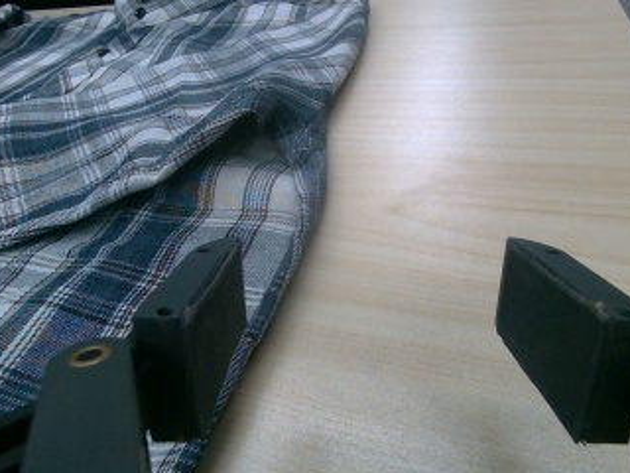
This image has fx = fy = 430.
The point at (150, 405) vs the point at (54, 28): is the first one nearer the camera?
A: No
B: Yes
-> B: Yes
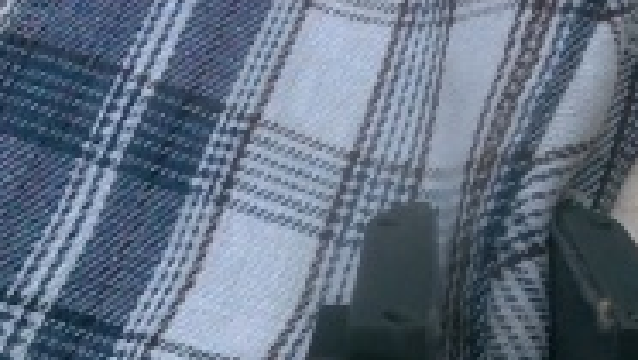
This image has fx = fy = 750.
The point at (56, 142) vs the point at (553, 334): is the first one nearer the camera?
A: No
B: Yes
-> A: No
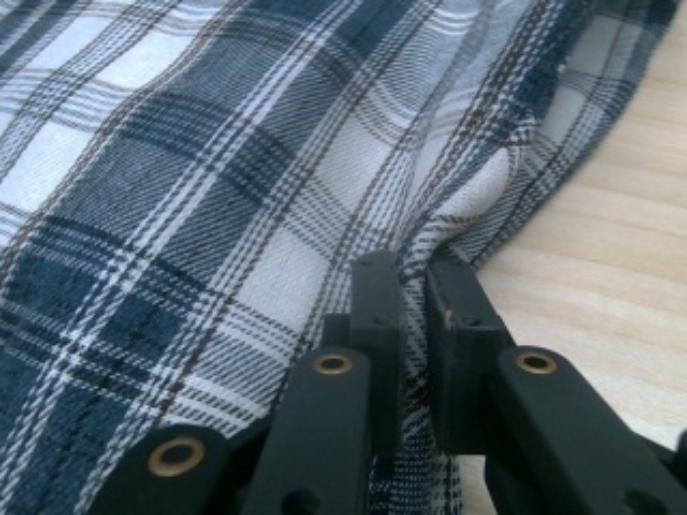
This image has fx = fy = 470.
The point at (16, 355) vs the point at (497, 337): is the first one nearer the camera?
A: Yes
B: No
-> B: No
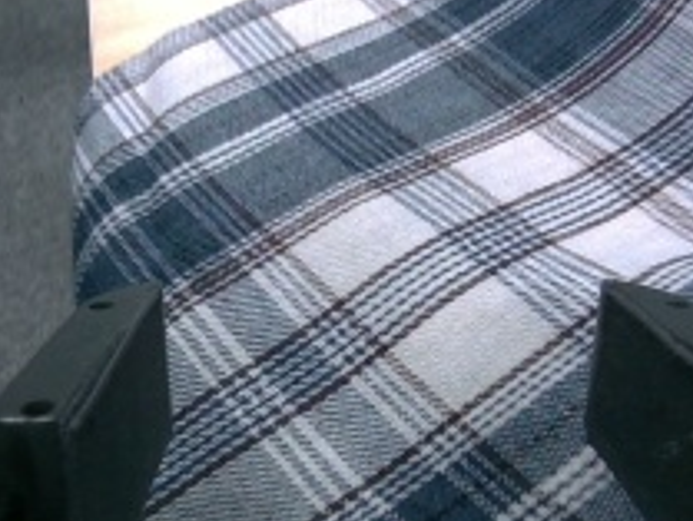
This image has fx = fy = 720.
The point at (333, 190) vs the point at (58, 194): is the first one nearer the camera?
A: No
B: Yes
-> B: Yes
